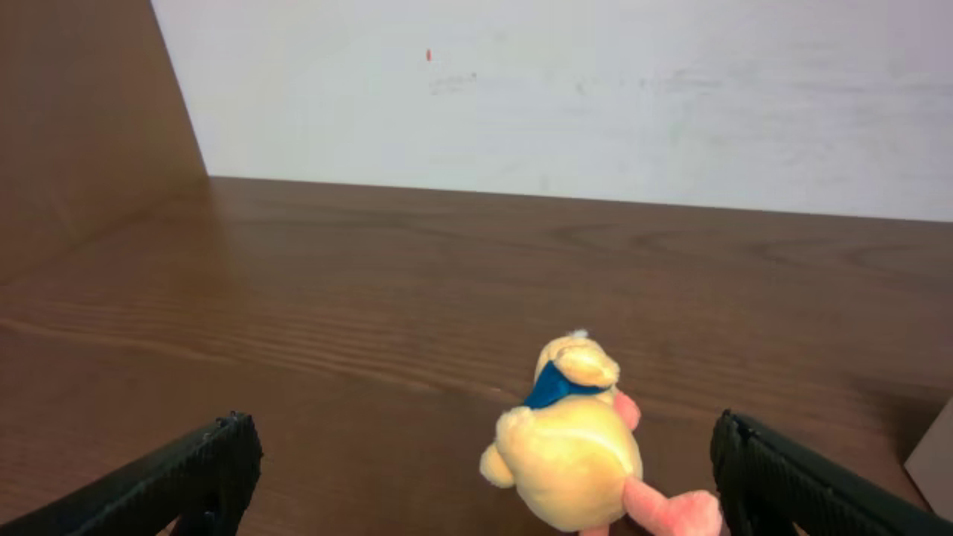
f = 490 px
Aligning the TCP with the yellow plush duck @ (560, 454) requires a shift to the right.
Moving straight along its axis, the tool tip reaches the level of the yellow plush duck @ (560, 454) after 9.1 centimeters.
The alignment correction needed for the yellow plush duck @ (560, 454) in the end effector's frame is 3.8 centimeters to the right and 10.2 centimeters down.
